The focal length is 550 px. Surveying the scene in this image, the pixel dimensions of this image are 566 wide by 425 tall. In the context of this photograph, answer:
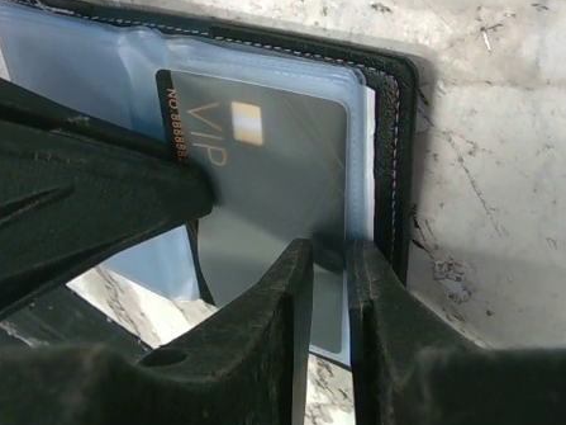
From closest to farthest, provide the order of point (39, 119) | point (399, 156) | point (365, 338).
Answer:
point (365, 338)
point (399, 156)
point (39, 119)

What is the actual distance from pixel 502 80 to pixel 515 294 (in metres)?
0.054

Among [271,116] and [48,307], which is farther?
[48,307]

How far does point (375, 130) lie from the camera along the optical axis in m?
0.125

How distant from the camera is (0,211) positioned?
0.143m

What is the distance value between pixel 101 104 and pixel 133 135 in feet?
0.071

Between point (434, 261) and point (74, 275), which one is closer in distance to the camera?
point (434, 261)

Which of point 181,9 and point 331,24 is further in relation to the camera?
point 181,9

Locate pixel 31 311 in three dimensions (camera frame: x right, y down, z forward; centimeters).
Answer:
(-13.6, 5.3, 32.4)

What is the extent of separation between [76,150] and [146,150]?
0.022m

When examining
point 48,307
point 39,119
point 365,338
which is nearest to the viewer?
point 365,338

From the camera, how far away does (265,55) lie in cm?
13.2

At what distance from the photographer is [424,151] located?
5.05 inches

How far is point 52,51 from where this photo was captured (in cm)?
17.9

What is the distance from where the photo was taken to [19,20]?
183 mm

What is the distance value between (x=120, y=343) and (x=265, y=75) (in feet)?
0.605

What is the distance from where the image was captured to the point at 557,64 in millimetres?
101

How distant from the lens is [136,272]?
0.201 m

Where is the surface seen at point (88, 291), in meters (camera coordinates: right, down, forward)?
(-0.089, 0.036, 0.270)

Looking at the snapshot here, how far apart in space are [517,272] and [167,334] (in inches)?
6.31

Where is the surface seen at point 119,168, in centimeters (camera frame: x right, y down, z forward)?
(-4.2, -1.2, 14.8)

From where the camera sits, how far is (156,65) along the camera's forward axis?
0.499 ft

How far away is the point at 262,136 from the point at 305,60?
25mm
